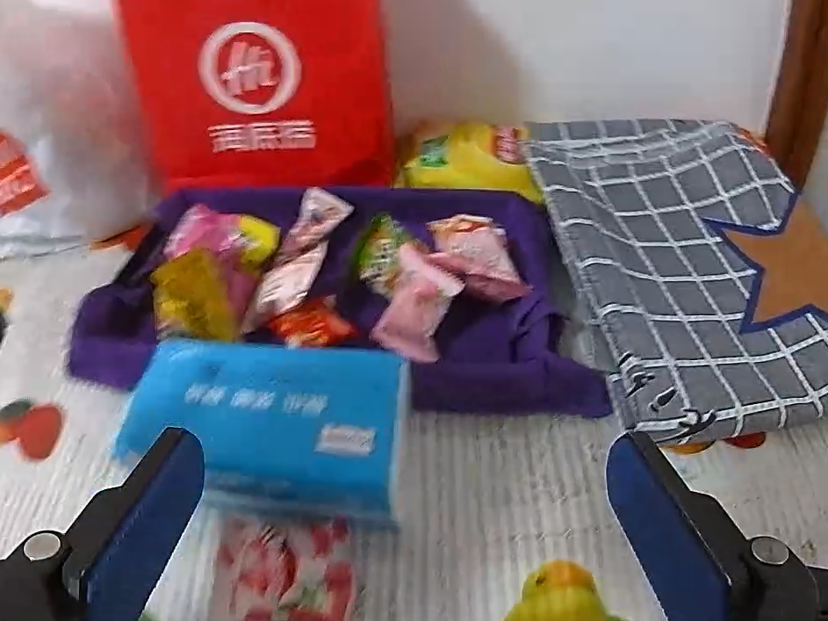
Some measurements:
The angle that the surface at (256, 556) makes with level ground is 9 degrees.
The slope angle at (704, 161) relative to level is 39 degrees.
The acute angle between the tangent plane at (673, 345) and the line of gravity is 74 degrees.
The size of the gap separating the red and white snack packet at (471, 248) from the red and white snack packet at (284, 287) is 8 centimeters.
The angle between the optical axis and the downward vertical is 48 degrees.
